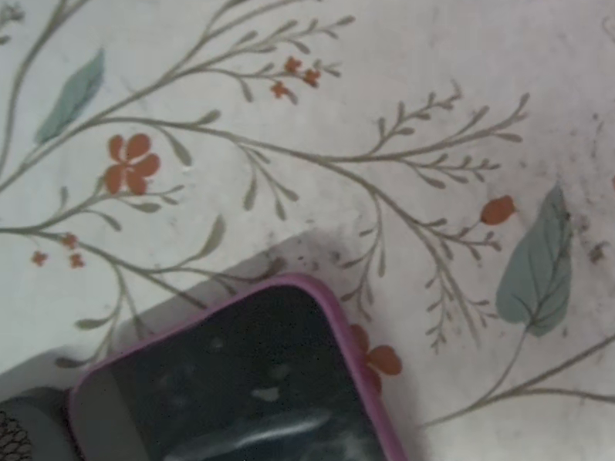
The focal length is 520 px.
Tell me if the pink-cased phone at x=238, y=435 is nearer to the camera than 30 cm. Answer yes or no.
Yes
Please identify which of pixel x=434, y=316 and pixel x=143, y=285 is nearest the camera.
Pixel x=434, y=316
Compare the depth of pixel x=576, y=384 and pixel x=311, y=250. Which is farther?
Pixel x=311, y=250
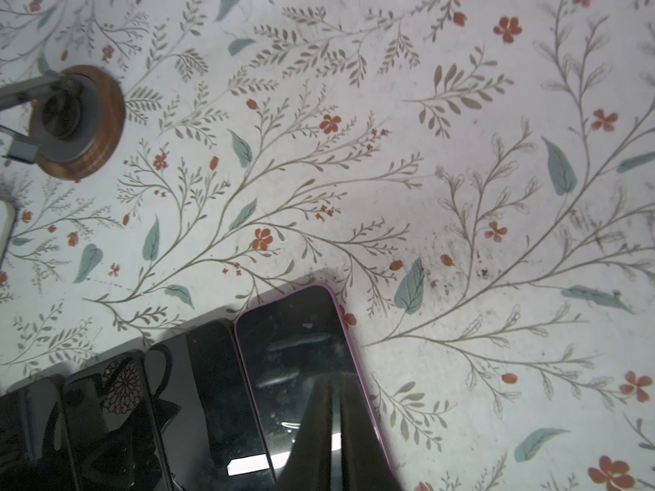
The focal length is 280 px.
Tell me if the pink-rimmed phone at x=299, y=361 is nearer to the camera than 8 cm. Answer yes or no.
No
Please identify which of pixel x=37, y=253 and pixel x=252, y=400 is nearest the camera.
Pixel x=252, y=400
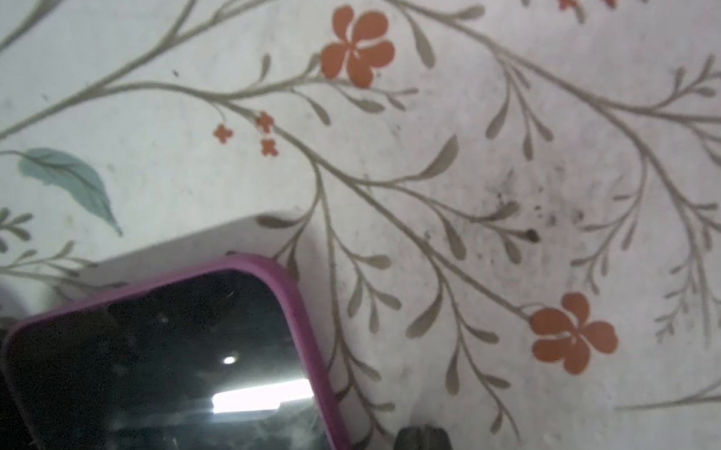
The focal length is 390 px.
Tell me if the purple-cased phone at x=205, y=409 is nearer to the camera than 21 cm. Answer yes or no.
Yes
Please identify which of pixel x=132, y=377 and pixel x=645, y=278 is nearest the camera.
Pixel x=645, y=278
